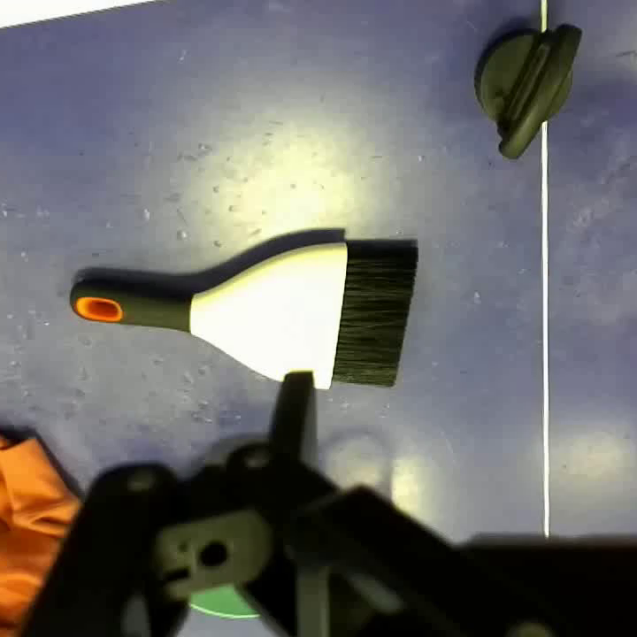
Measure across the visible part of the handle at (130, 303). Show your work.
Actual size ≈ 9.9 cm
Edge pixels: (71, 296), (190, 310)
Size in pixels = √((190 − 71)² + (310 − 296)²) = 120 px
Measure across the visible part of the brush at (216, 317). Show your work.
Actual size ≈ 27.1 cm
Edge pixels: (97, 321), (408, 313)
Size in pixels = √((408 − 97)² + (321 − 313)²) = 311 px
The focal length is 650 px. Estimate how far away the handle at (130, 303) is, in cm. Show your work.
Distance = focal length × actual size ÷ size in pixels = 650 × 9.9 ÷ 120 = 53.6 cm
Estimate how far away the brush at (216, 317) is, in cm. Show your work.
Distance = focal length × actual size ÷ size in pixels = 650 × 27.1 ÷ 311 = 56.6 cm
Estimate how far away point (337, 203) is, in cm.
53.9
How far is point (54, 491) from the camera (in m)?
0.655
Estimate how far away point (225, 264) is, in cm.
56.2
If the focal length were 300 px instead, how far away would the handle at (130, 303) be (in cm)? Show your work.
Distance = focal length × actual size ÷ size in pixels = 300 × 9.9 ÷ 120 = 24.8 cm
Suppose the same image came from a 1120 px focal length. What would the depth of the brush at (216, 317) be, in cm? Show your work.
Distance = focal length × actual size ÷ size in pixels = 1120 × 27.1 ÷ 311 = 97.6 cm
